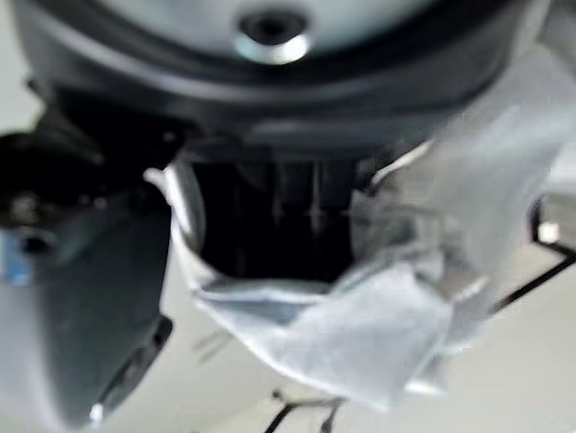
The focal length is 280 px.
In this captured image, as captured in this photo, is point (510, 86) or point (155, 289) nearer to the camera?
point (155, 289)

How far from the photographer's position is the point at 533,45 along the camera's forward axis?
16.5 centimetres

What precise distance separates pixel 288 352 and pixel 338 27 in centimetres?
10.2

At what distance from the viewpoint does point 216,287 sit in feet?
0.37

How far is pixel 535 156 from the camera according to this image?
0.14 metres

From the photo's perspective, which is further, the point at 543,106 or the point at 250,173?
the point at 543,106

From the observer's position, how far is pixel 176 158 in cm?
7.4

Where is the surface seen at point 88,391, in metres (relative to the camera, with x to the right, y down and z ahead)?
(-0.052, 0.046, 0.070)

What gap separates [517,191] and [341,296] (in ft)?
0.34

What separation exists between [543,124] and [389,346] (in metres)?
0.14

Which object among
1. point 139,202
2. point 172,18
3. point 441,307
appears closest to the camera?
point 172,18

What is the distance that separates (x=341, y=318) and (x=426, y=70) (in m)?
0.08

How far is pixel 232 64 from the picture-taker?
5.1 cm

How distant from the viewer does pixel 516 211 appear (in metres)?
0.13

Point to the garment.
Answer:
(361, 336)

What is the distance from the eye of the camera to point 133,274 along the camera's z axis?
0.236 ft

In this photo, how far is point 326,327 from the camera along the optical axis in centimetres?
10.2

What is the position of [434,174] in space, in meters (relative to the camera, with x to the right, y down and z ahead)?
(0.062, -0.018, 0.118)
